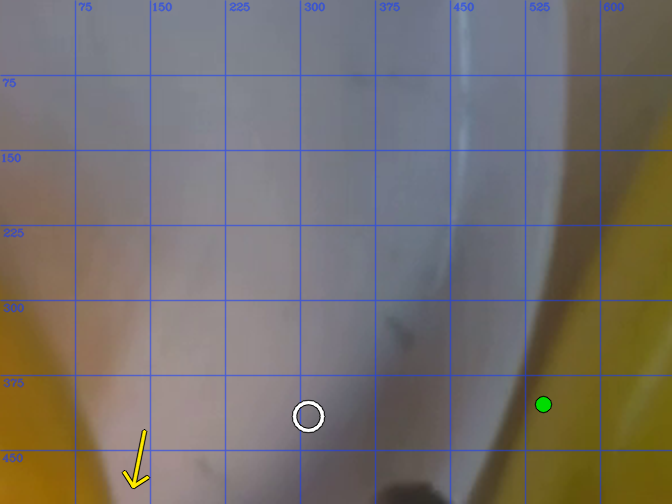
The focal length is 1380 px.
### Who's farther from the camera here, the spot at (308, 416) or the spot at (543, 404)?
the spot at (308, 416)

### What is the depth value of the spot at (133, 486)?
0.183 m

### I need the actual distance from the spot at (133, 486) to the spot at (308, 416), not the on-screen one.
0.027 m

